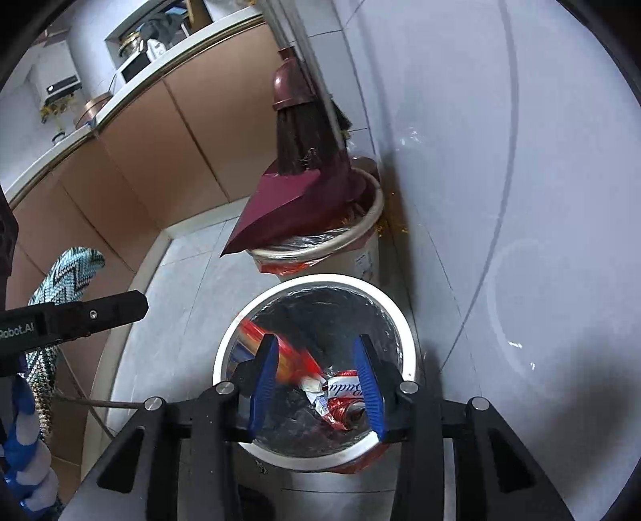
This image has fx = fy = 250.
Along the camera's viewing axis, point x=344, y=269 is 39.5 centimeters out.
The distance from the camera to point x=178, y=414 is 6.4 centimeters.
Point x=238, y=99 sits 63.8 centimeters from the camera.
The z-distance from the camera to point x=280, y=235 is 36.6 centimeters.
